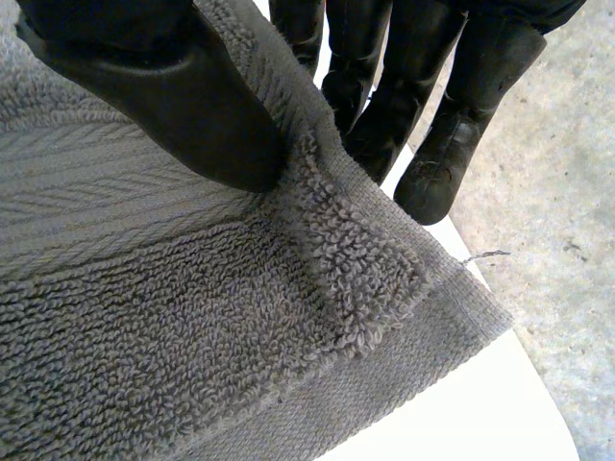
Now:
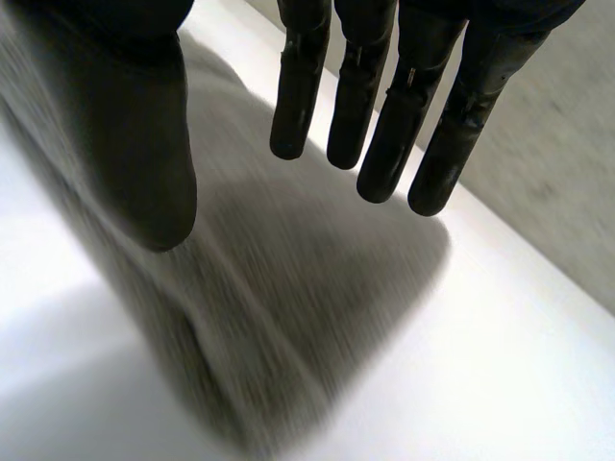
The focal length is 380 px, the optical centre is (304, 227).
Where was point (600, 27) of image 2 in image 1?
out of view
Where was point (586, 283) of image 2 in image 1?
[465, 230]
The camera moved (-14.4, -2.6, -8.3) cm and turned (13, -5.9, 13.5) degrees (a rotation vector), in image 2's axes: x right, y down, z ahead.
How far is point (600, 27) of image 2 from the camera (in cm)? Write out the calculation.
Match in image 1: out of view, so can't triangulate
Depth ≈ 49.6 cm
